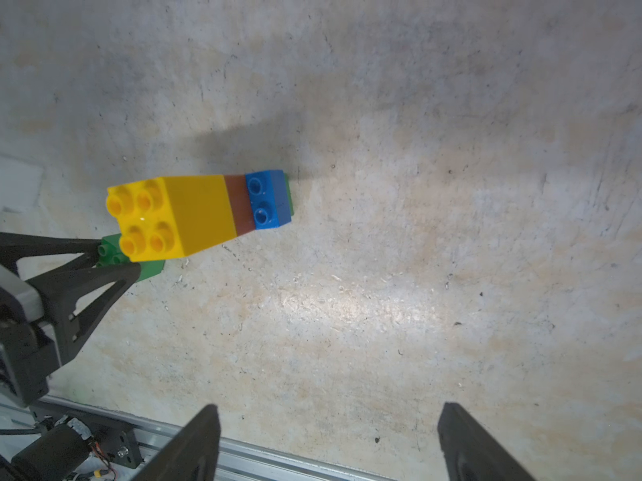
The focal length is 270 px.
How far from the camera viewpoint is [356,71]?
186 mm

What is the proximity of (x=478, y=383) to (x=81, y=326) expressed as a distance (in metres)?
0.301

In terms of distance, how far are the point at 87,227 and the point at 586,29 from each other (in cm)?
44.3

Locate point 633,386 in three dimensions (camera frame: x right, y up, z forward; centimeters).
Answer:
(21.7, -9.4, 17.0)

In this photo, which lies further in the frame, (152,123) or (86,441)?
(86,441)

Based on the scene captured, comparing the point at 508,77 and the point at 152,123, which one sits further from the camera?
the point at 152,123

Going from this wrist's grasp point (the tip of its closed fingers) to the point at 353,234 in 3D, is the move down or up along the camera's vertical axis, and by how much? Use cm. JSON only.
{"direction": "up", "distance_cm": 5.9}

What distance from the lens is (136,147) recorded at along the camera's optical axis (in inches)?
10.38

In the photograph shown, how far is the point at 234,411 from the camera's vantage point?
1.011 ft

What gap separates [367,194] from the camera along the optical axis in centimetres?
20.2

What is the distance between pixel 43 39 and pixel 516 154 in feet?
1.334

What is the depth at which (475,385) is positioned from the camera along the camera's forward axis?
207 mm

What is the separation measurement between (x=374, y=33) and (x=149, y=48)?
0.184 meters

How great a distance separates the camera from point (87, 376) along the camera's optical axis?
39.1 cm

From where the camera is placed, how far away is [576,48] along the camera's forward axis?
5.77 inches

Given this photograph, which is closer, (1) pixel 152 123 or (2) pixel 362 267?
(2) pixel 362 267

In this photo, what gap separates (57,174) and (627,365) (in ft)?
1.738

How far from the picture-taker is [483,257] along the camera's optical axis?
0.607 feet

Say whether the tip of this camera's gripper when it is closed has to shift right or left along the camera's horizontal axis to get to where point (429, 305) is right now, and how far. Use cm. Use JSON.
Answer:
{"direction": "right", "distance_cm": 8.0}

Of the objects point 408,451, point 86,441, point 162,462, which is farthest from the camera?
point 86,441

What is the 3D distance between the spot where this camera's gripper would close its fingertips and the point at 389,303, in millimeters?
134

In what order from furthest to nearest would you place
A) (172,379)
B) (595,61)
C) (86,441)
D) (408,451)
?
1. (86,441)
2. (172,379)
3. (408,451)
4. (595,61)

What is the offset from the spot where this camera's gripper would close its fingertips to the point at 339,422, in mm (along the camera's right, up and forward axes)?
(14, -116, 170)

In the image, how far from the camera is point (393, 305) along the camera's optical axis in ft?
0.704

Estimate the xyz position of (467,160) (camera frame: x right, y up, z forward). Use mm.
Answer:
(97, 49, 175)

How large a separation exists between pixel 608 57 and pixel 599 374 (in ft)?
0.615

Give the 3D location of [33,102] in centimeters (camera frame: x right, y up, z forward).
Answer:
(-28.5, 12.8, 29.2)
